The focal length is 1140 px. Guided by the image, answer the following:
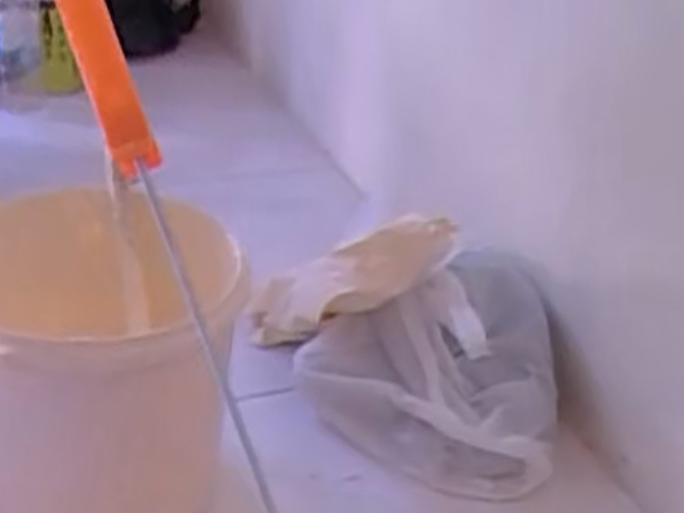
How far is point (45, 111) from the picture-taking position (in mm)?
1202

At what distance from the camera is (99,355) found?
2.260 feet

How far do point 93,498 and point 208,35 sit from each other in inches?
29.13

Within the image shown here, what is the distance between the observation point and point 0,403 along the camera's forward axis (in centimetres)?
71.4

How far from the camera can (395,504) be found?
33.95 inches

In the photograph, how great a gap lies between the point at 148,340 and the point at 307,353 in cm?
24.0

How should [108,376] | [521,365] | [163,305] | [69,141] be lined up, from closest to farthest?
[108,376], [163,305], [521,365], [69,141]

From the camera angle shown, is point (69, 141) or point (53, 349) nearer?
point (53, 349)

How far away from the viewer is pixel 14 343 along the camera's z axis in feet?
2.222

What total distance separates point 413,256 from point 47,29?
22.61 inches

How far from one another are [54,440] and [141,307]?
12.9 cm

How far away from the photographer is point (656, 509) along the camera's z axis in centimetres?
86.8

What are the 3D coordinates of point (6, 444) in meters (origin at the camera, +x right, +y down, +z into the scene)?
(-0.220, 0.124, 0.750)

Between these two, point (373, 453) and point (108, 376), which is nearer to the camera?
point (108, 376)

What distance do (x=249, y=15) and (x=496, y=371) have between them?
19.99 inches

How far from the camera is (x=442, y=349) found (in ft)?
2.865

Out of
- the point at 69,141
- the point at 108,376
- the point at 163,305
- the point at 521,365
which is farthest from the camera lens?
the point at 69,141

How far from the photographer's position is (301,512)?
885mm

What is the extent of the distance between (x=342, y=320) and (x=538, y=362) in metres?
0.165

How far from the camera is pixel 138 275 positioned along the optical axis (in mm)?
808

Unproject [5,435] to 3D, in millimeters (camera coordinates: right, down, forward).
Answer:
(-220, 117, 744)

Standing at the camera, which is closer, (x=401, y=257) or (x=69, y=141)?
(x=401, y=257)

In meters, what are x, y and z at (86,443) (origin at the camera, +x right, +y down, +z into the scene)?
(-0.161, 0.118, 0.715)
